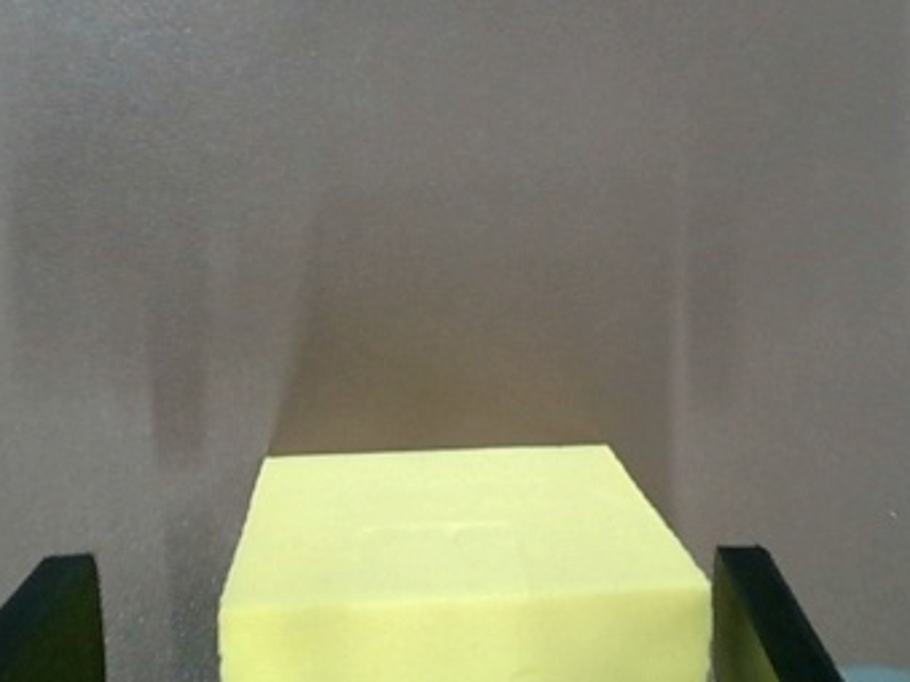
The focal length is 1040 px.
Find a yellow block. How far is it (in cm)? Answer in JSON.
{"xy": [465, 629], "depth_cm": 12.9}
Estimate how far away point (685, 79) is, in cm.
18.9
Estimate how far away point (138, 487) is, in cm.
18.2
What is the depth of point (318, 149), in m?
0.18
